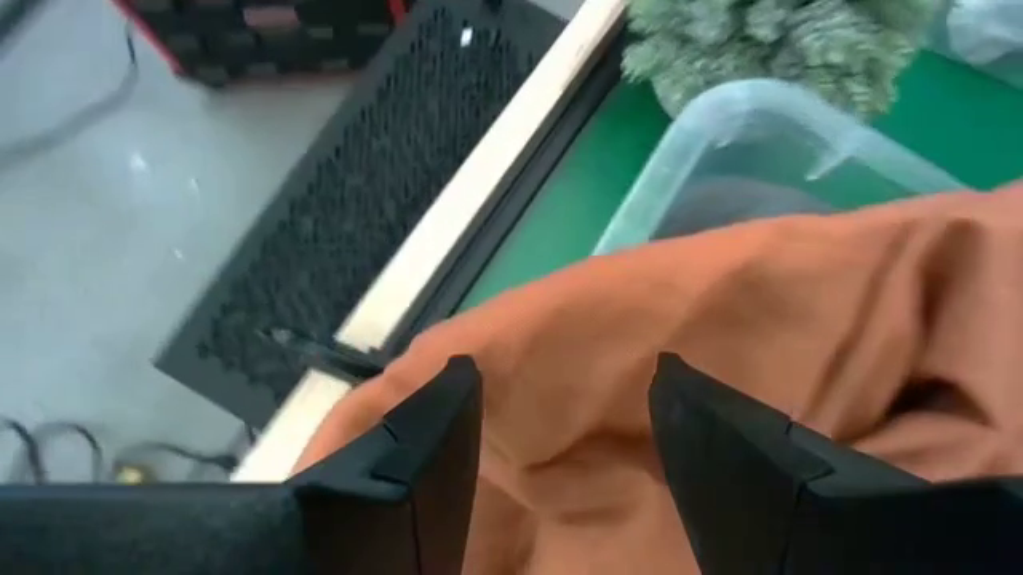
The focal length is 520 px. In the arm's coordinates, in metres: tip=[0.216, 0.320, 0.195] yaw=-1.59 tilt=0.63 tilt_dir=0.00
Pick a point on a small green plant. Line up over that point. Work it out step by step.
Small green plant: at (828, 45)
Going straight down, the gripper lands at: (561, 388)
Offset right in the picture ~ 0.112 m
Offset up in the picture ~ 0.137 m
Picture right, in the arm's axes = (cos(yaw), sin(yaw)) = (cos(-1.59), sin(-1.59)) = (-0.019, -1.000)
Picture up, in the arm's axes = (-sin(yaw), cos(yaw)) = (1.000, -0.019)
Move = offset right * picture right + offset up * picture up = 0.112 * (-0.019, -1.000) + 0.137 * (1.000, -0.019) = (0.135, -0.115) m
Goal = tip + move = (0.216, 0.320) + (0.135, -0.115) = (0.351, 0.205) m
Distance to move = sqrt(0.135**2 + (-0.115)**2) = 0.177 m
Lined up before moving (within 0.02 m)? 0.177 >= 0.02, so no
